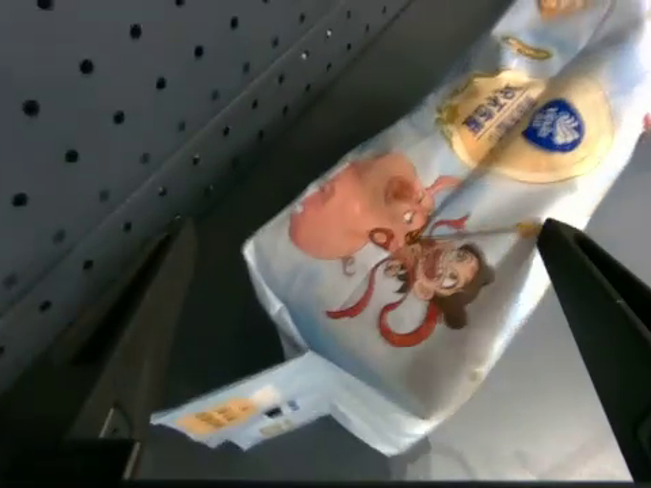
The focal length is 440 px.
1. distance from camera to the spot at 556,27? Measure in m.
About 0.181 m
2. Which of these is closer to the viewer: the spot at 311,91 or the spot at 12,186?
The spot at 12,186
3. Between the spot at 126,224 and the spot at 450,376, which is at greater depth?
The spot at 126,224
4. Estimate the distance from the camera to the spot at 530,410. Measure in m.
About 0.198 m
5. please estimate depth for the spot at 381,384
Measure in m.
About 0.117 m
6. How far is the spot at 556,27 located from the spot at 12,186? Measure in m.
About 0.230 m
